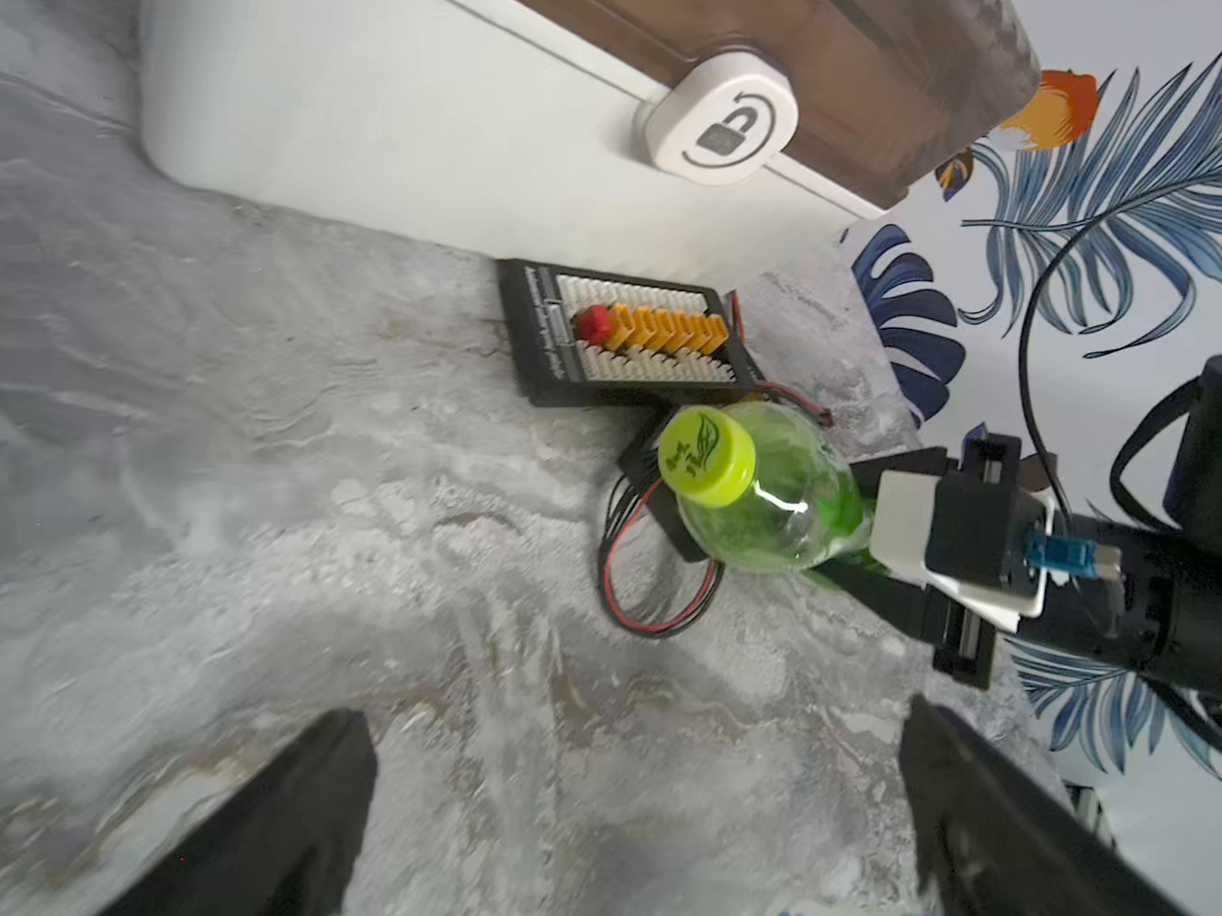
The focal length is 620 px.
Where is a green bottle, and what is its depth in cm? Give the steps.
Location: (775, 511)
Opposite edges: (683, 521), (833, 449)
Apparent span = sqrt((833 - 683)**2 + (521 - 449)**2) = 166 px
True span ~ 6.6 cm
Depth = focal length * true span / apparent span = 620 * 6.6 / 166 = 24.7 cm
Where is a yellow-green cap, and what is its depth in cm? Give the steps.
Location: (707, 442)
Opposite edges: (661, 434), (752, 479)
Apparent span = sqrt((752 - 661)**2 + (479 - 434)**2) = 102 px
True span ~ 3.8 cm
Depth = focal length * true span / apparent span = 620 * 3.8 / 102 = 23.1 cm
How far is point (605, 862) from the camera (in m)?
0.244
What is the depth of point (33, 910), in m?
0.145
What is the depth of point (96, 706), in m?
0.162
